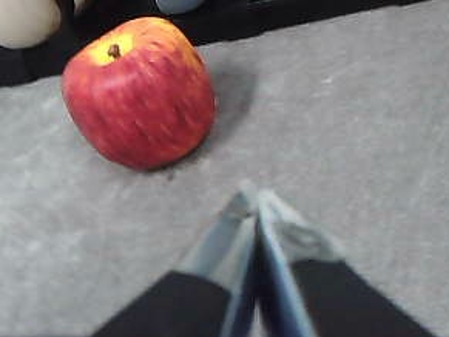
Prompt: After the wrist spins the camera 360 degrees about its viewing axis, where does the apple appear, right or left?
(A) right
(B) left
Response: B

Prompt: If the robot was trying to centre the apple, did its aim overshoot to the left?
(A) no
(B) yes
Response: A

